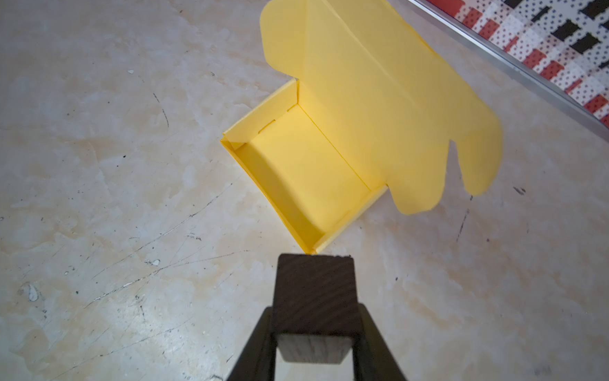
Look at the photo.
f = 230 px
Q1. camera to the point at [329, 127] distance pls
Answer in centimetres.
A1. 26.4

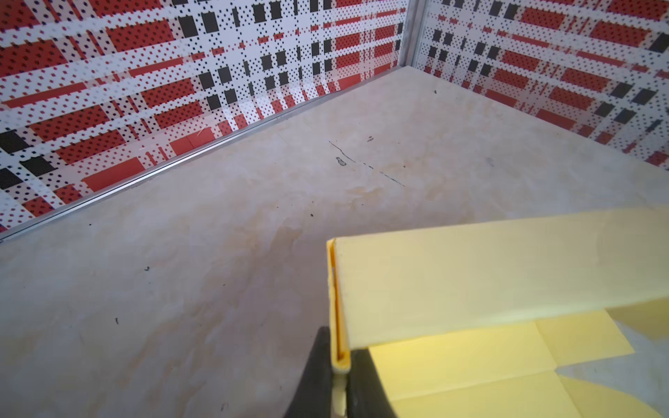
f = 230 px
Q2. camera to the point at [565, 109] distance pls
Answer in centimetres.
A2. 47.5

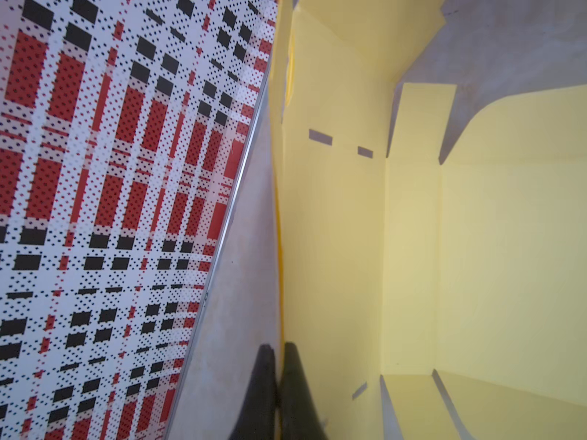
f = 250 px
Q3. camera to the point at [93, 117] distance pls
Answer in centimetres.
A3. 29.7

